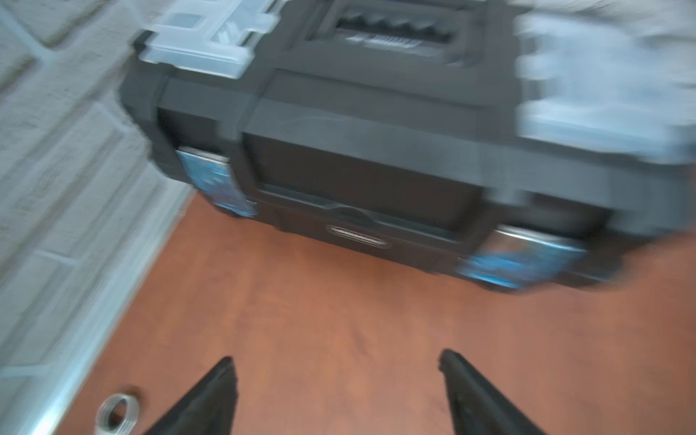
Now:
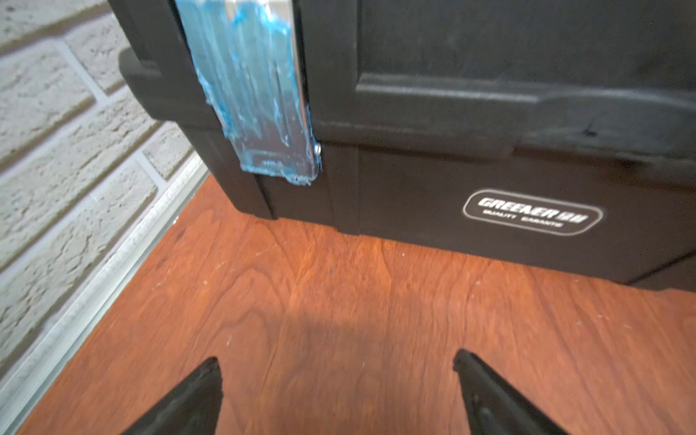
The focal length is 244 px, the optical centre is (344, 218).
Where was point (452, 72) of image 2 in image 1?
[295, 191]
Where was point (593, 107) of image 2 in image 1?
[347, 210]
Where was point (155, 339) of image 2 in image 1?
[175, 284]
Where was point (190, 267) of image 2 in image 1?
[191, 245]
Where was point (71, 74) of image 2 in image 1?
[104, 117]
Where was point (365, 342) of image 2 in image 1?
[284, 290]
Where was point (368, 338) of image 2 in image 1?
[285, 289]
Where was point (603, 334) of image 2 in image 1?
[399, 292]
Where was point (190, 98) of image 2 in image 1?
[188, 178]
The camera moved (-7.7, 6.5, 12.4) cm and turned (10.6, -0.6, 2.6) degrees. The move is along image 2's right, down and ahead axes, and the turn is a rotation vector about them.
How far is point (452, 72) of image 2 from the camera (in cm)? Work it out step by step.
Match in image 1: (295, 191)
Lens distortion: small, but non-square pixels can throw off triangulation
Depth ≈ 8.4 cm
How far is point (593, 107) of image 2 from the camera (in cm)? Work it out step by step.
Match in image 1: (347, 210)
Lens distortion: small
Corrected for the turn = (347, 210) rotated by (-10.6, 0.6, -2.6) degrees = (350, 255)
Disparity in x = 350 − 593 = -243 px
Pixels from centre = 350 − 344 = 6 px
Depth = (focal length × move right − pixels from centre × move ahead) / disparity = (244 × (-7.7) − 6 × 12.4) / (-243) = (-1878.8 − 74.4) / (-243) = -1953.2 / (-243) = 8.0 cm
